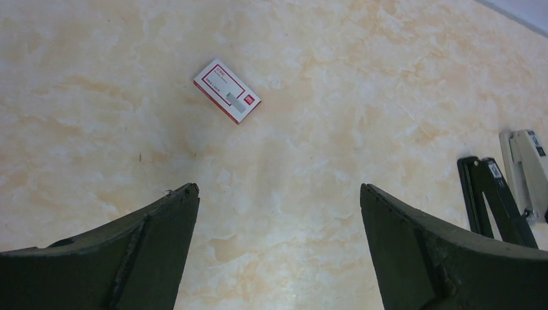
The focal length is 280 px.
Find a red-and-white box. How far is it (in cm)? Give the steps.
Pixel: (218, 82)
Opposite edges: (204, 69), (249, 112)
Apparent size = sqrt((249 - 204)^2 + (112 - 69)^2) = 62 px
Physical size ≈ 6.9 cm
Distance = focal length * physical size / apparent size = 280 * 6.9 / 62 = 31.2 cm
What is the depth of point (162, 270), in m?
0.104
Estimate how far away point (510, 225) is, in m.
0.355
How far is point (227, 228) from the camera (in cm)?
31.0
